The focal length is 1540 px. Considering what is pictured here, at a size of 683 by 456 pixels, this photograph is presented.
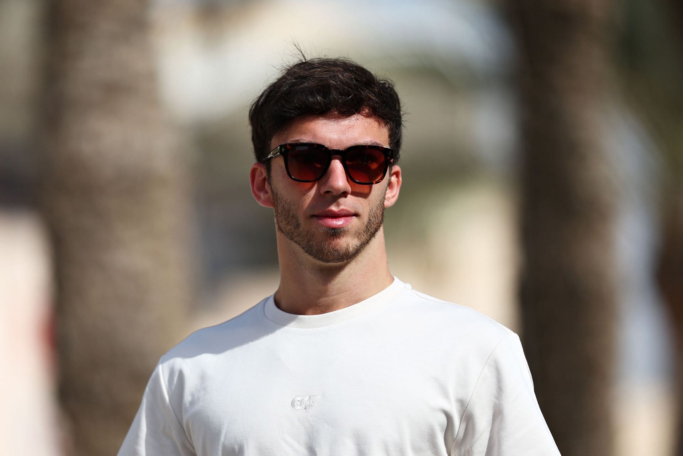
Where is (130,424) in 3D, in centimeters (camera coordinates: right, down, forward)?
(-131, 122, 953)

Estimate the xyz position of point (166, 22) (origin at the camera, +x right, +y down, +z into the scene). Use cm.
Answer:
(-288, -337, 2539)

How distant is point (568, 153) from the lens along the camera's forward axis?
37.8ft

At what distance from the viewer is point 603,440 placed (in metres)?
11.4

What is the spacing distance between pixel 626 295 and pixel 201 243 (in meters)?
21.2

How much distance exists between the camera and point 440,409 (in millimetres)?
3941

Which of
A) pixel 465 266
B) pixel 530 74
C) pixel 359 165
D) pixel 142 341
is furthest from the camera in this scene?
pixel 465 266

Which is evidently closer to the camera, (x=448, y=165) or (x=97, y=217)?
(x=97, y=217)

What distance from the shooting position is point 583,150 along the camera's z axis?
11.5 meters

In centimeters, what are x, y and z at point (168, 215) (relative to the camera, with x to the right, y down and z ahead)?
(-114, -8, 1015)

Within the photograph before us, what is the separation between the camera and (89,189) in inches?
383

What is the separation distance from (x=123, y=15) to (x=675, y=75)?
19.7 ft

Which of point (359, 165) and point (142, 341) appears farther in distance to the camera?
point (142, 341)

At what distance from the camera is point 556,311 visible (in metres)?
11.4

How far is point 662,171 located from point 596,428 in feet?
12.1

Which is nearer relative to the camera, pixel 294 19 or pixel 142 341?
pixel 142 341

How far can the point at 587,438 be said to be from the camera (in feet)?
36.9

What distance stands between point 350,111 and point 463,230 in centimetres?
2512

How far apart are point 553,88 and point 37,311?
37.2 ft

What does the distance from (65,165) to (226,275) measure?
2470cm

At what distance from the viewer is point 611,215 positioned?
11.7m

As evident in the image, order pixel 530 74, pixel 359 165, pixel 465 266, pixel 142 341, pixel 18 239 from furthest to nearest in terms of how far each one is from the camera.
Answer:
pixel 465 266
pixel 18 239
pixel 530 74
pixel 142 341
pixel 359 165

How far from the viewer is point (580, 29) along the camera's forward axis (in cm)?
1186
